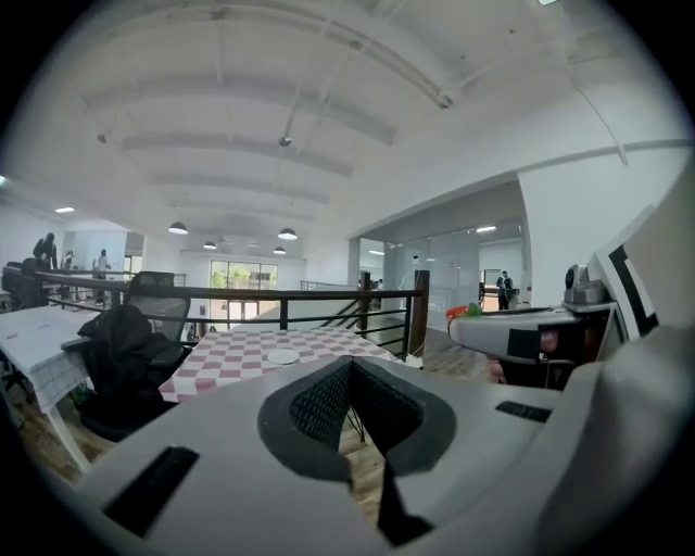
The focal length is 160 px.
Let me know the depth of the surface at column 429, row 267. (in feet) 12.9 feet
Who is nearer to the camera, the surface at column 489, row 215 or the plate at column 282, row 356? the plate at column 282, row 356
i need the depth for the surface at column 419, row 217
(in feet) 9.0 feet
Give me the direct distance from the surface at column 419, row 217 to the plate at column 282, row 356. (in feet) 9.7 feet
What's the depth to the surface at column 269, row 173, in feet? 11.1 feet
